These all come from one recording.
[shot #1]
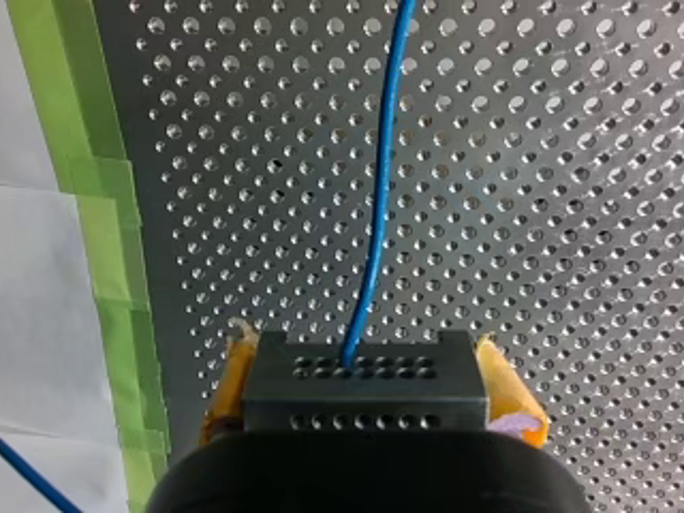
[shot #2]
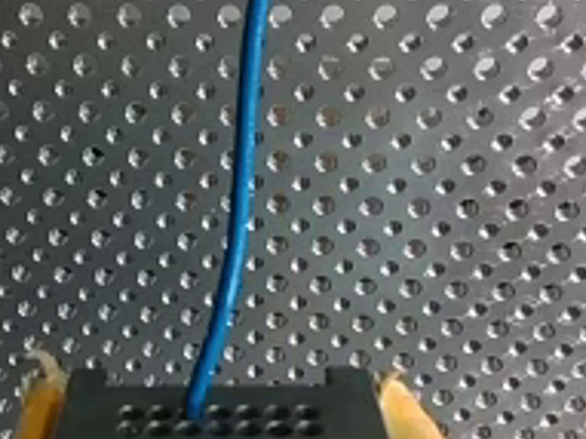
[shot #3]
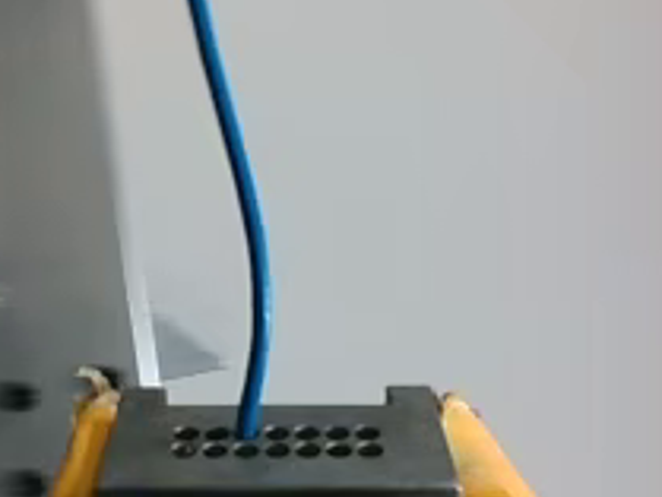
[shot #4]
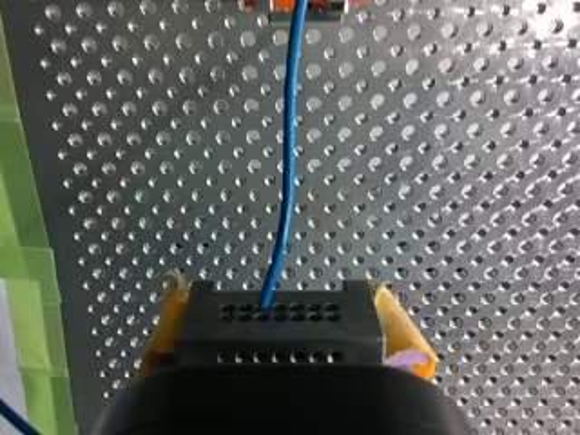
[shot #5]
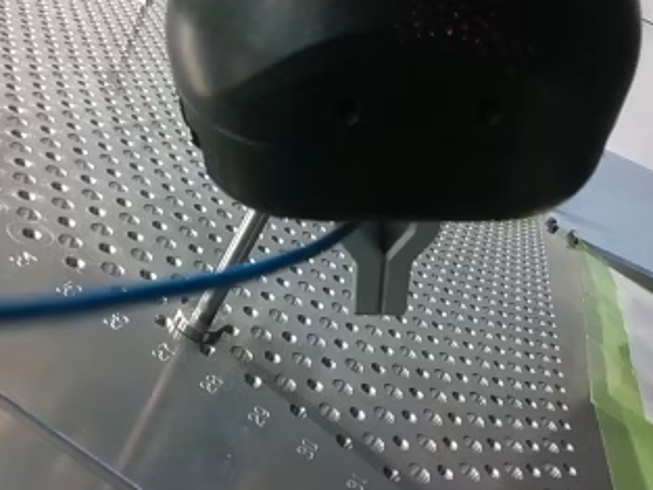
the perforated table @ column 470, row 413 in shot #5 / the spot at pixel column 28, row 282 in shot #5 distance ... 19.4 centimeters
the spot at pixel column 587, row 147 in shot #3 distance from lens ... 40.3 centimeters
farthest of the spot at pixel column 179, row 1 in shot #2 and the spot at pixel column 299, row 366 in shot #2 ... The spot at pixel column 299, row 366 in shot #2
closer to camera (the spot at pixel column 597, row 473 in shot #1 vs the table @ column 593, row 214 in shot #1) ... The table @ column 593, row 214 in shot #1
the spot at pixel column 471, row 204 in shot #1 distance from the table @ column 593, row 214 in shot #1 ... 7.2 centimeters
